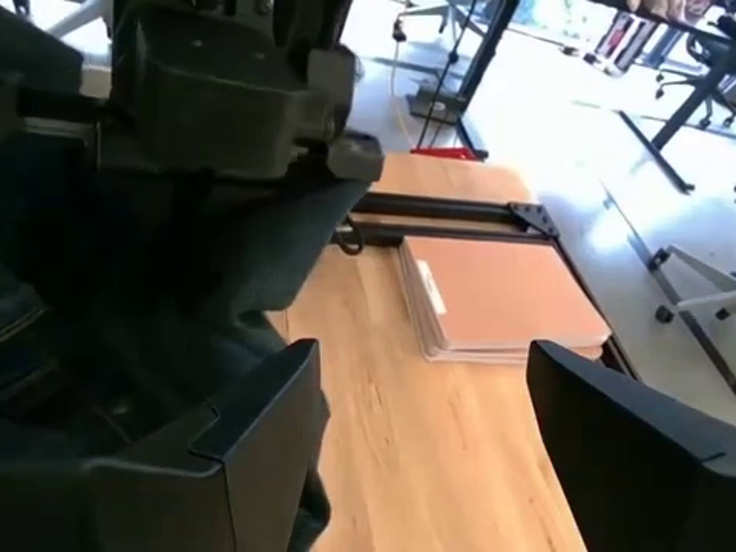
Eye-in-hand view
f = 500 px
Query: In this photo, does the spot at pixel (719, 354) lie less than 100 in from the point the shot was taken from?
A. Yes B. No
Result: A
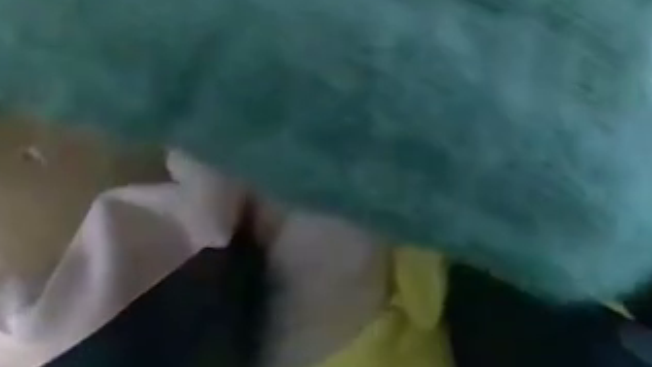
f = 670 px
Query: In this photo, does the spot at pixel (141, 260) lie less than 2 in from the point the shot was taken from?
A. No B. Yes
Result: A
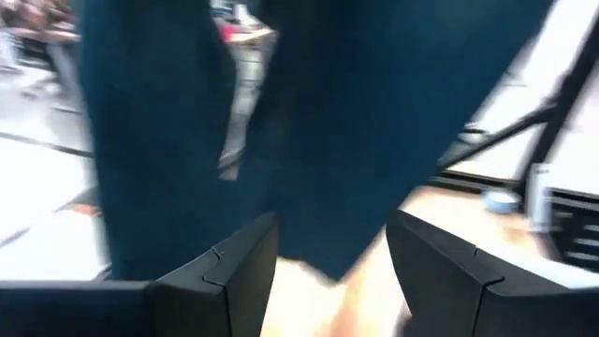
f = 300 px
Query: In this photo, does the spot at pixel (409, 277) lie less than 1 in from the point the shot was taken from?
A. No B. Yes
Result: A
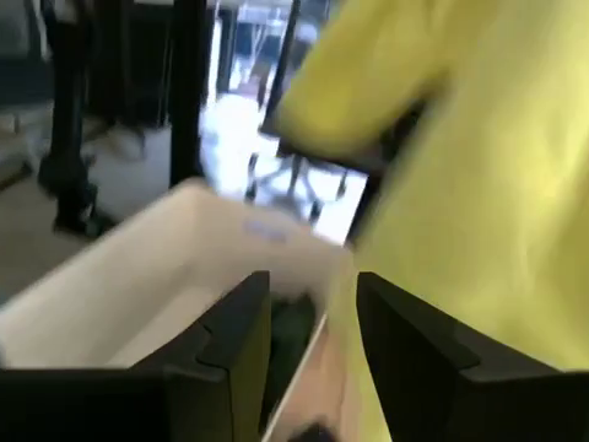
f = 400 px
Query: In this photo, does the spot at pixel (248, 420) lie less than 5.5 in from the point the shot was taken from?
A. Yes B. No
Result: A
